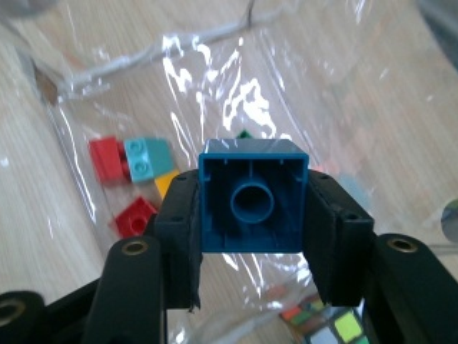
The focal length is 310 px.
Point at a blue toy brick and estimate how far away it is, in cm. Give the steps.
Pixel: (148, 151)
Opposite edges: (144, 138), (154, 177)
Size in pixels = sqrt((154 - 144)**2 + (177 - 138)**2) = 40 px
Real size ~ 3.0 cm
Depth = focal length * real size / size in pixels = 310 * 3.0 / 40 = 23.2 cm
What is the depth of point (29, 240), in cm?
23.5
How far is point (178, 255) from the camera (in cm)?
7.3
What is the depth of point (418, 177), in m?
0.290
